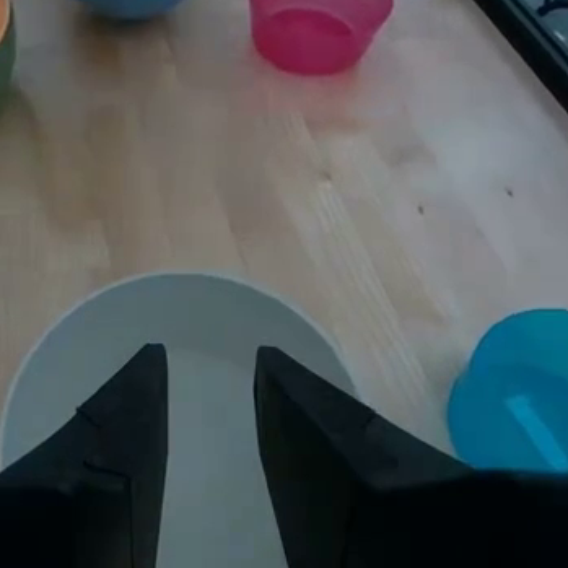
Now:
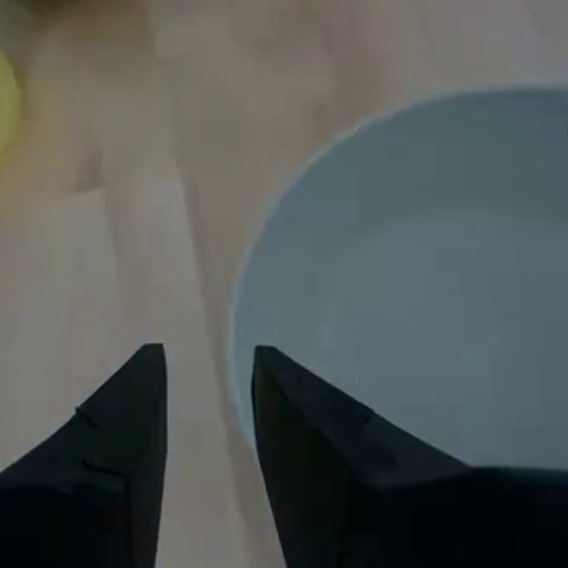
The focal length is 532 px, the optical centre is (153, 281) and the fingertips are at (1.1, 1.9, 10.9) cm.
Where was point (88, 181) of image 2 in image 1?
out of view
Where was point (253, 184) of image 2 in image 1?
[40, 323]
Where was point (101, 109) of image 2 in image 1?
out of view
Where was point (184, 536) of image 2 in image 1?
out of view
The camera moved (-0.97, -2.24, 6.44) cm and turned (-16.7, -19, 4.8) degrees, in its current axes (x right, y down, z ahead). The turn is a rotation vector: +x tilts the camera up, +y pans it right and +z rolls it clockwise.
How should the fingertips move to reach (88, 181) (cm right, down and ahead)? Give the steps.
Match in image 1: out of view, so can't triangulate
Depth by eye: about 30.1 cm
Right of the camera = (x - centre x) * depth / focal length = (88 - 153) * 30.1 / 532 = -3.7 cm
Down from the camera = (y - centre y) * depth / focal length = (181 - 281) * 30.1 / 532 = -5.7 cm
Offset = (right, down, depth) - fingertips = (-3.7, -5.7, 30.1) - (1.1, 1.9, 10.9) = (-4.8, -7.6, 19.2) cm
Between the fingers? no
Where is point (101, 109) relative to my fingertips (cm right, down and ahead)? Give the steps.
Match in image 1: out of view, so can't triangulate
Depth by eye: about 30.9 cm
Right of the camera = (x - centre x) * depth / focal length = (101 - 153) * 30.9 / 532 = -3.0 cm
Down from the camera = (y - centre y) * depth / focal length = (109 - 281) * 30.9 / 532 = -10.0 cm
Offset = (right, down, depth) - fingertips = (-3.0, -10.0, 30.9) - (1.1, 1.9, 10.9) = (-4.1, -11.9, 20.0) cm
Between the fingers? no
